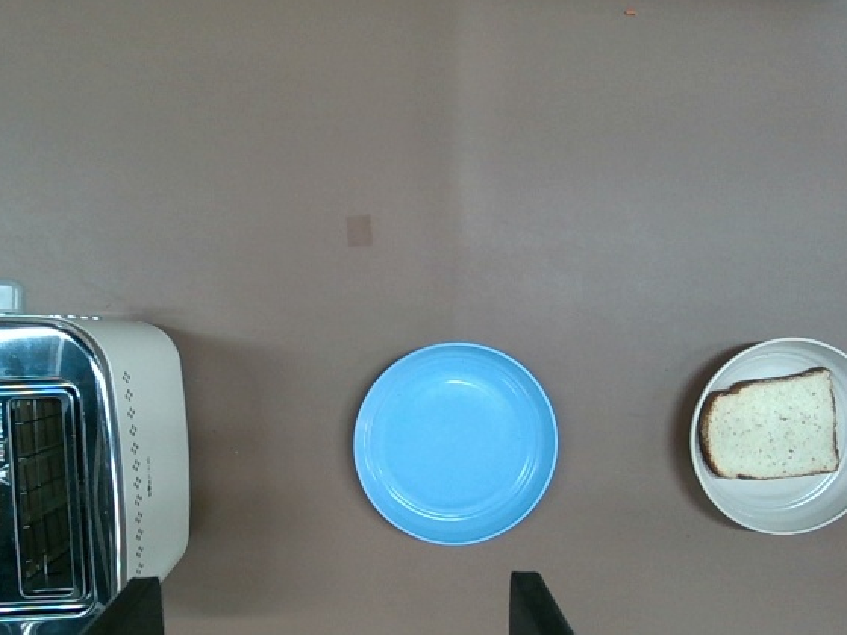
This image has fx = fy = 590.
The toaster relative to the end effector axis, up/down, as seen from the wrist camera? Up 0.8 inches
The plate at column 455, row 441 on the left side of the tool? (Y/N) N
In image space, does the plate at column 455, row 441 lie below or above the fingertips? Above
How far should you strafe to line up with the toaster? Left 7.7 inches
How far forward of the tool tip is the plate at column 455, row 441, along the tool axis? 16.4 inches
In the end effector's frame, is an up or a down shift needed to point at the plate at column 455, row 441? Down
